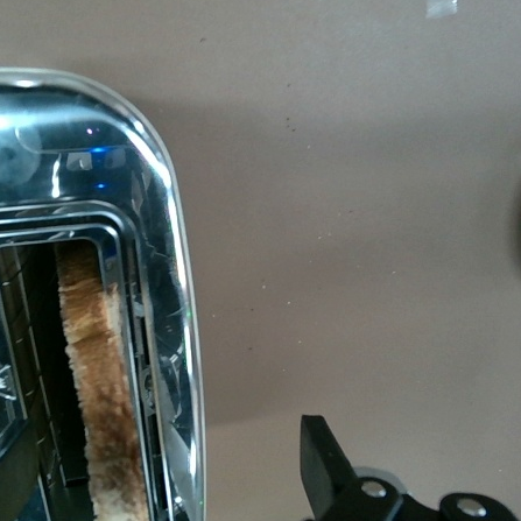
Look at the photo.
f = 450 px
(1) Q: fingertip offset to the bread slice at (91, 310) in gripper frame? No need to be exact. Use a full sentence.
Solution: The TCP reaches the bread slice at (91, 310) after a tool-frame translation of 0.03 metres to the left, 0.04 metres up and 0.00 metres back.
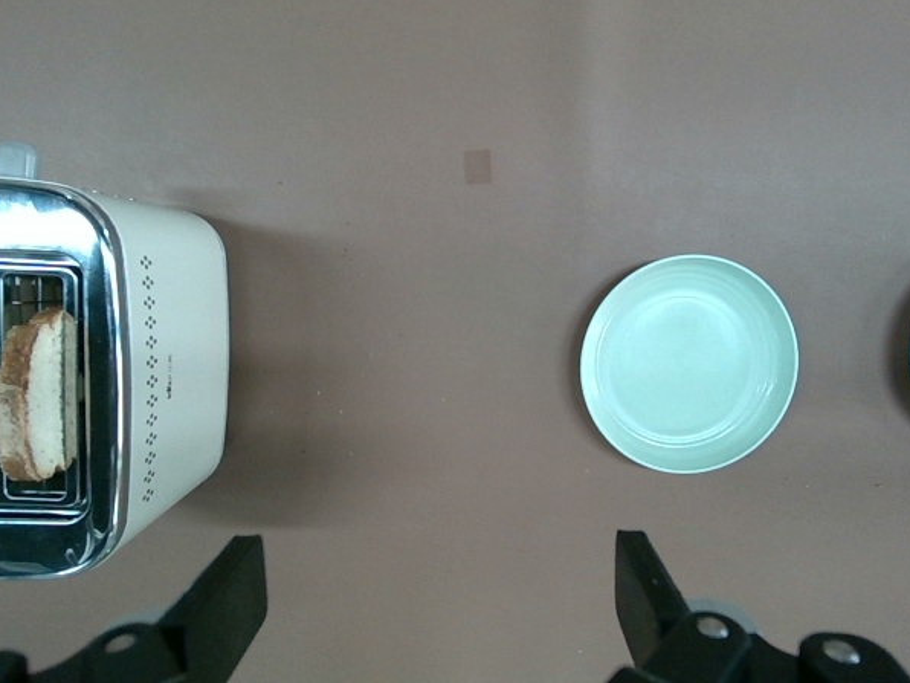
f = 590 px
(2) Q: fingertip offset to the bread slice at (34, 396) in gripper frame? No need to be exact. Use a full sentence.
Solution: The TCP reaches the bread slice at (34, 396) after a tool-frame translation of 0.24 metres to the left, 0.01 metres up and 0.16 metres forward.
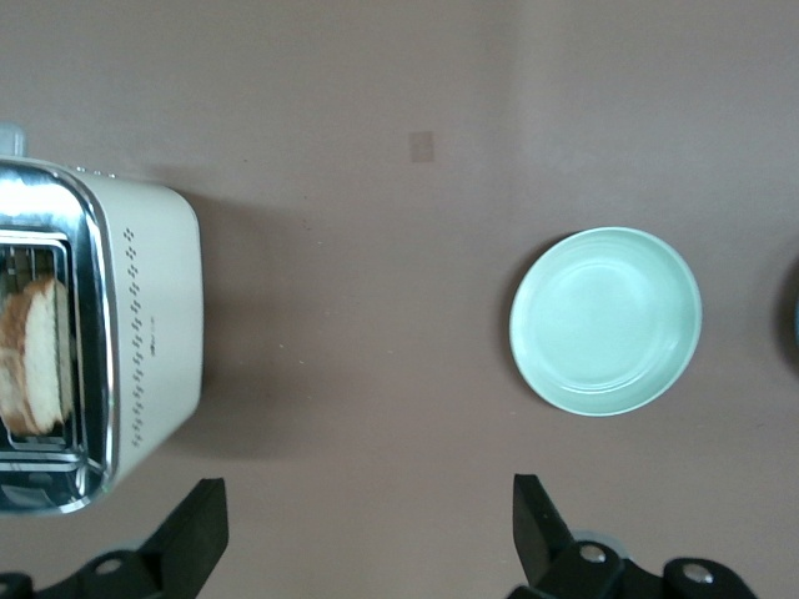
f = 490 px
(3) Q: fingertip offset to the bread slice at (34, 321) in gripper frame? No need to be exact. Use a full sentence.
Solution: The TCP reaches the bread slice at (34, 321) after a tool-frame translation of 0.22 metres to the left, 0.04 metres up and 0.13 metres forward.
